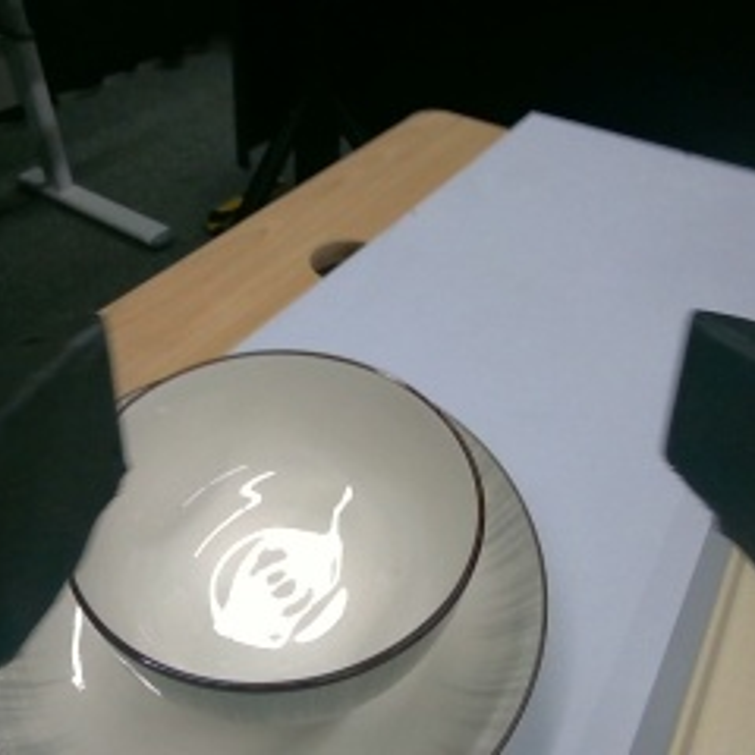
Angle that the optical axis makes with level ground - 43°
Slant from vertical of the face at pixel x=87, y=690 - 64°
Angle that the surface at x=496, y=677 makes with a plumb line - 45°
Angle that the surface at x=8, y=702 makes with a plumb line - 44°
